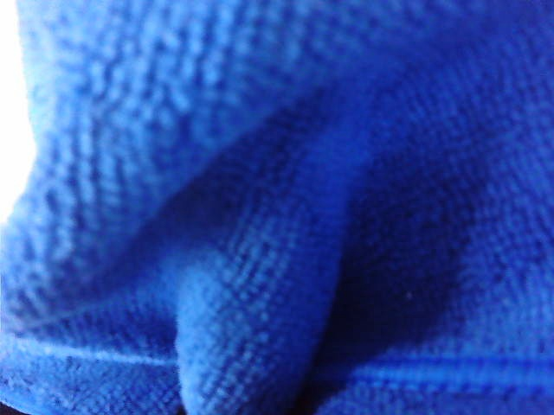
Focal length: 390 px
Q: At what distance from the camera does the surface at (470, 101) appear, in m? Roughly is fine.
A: 0.07
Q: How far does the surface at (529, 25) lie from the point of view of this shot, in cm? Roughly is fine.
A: 6
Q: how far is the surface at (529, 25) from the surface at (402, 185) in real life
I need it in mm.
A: 30
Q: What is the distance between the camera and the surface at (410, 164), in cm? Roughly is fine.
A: 7
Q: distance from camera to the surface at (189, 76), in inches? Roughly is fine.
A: 2
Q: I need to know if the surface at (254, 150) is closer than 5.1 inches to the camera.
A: yes
